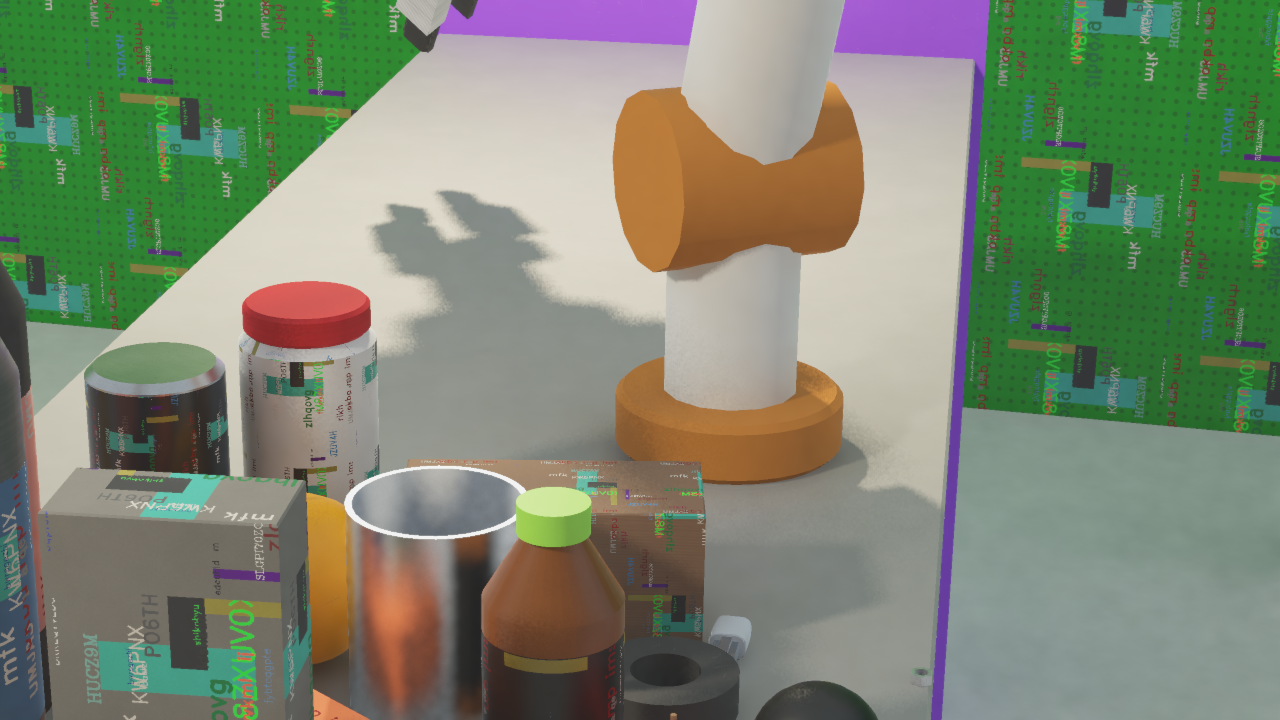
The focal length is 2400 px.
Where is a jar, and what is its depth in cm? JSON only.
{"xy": [309, 386], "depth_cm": 114.2}
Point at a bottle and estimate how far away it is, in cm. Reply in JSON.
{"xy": [553, 619], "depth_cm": 94.3}
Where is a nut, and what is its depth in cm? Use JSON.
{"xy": [921, 676], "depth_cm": 110.2}
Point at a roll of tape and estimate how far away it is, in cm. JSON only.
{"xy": [679, 680], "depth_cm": 109.2}
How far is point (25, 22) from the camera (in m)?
3.73
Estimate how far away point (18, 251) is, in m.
3.87
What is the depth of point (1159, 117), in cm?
340.2
